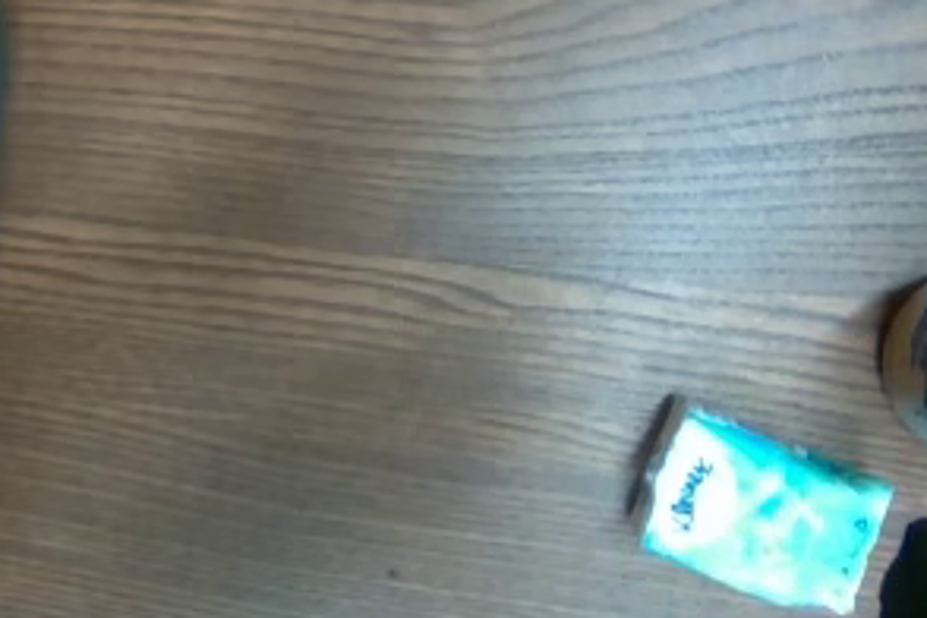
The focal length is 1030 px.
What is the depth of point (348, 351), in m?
0.38
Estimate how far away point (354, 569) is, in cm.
38.2
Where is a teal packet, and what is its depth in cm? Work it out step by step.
Pixel: (755, 512)
Opposite edges: (647, 467), (865, 559)
Apparent size = √((865 − 647)² + (559 − 467)²) = 237 px
Real size ≈ 7.6 cm
Distance = focal length × real size / apparent size = 1030 × 7.6 / 237 = 33.0 cm
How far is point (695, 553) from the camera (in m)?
0.35
